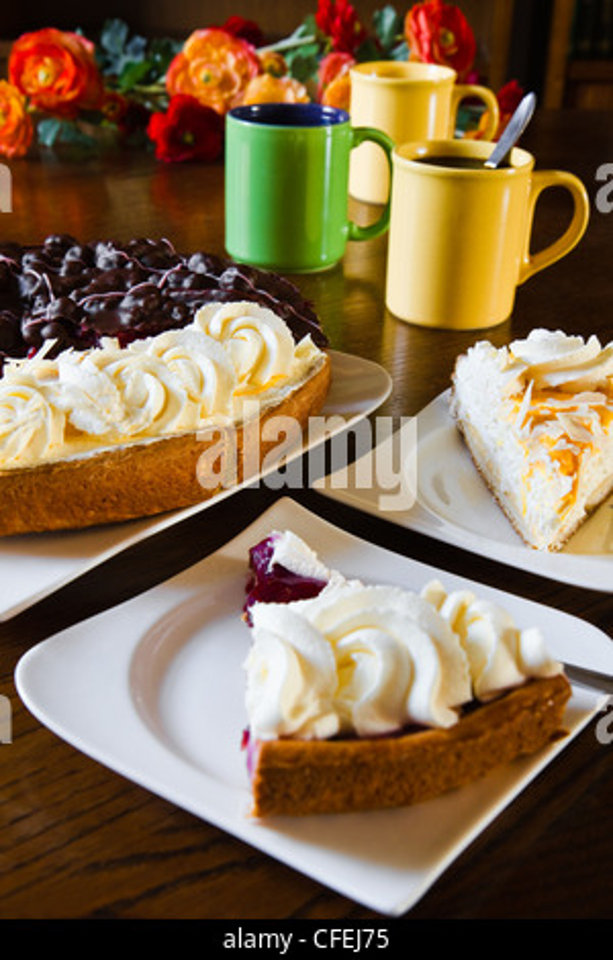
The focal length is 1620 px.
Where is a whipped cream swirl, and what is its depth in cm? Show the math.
Location: (381, 658)
Endpoints: (246, 666), (544, 646)
Size in the image = √((544 - 246)² + (666 - 646)²) = 299 px
Actual size ≈ 10.5 cm
Distance = focal length · actual size / size in the image = 1620 · 10.5 / 299 = 56.9 cm
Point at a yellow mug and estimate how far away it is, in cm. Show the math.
Location: (466, 231)
Endpoints: (399, 317), (530, 154)
Size in the image = √((530 - 399)² + (317 - 154)²) = 209 px
Actual size ≈ 11.4 cm
Distance = focal length · actual size / size in the image = 1620 · 11.4 / 209 = 88.4 cm
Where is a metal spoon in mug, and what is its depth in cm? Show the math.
Location: (511, 133)
Endpoints: (491, 168), (534, 94)
Size in the image = √((534 - 491)² + (168 - 94)²) = 86 px
Actual size ≈ 4.7 cm
Distance = focal length · actual size / size in the image = 1620 · 4.7 / 86 = 88.5 cm
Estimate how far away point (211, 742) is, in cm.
57.8
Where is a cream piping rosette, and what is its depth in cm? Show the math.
Location: (252, 342)
Endpoints: (207, 305), (287, 376)
Size in the image = √((287 - 207)² + (376 - 305)²) = 107 px
Actual size ≈ 4.8 cm
Distance = focal length · actual size / size in the image = 1620 · 4.8 / 107 = 72.7 cm
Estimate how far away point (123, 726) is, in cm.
57.3
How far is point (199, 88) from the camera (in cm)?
116.6
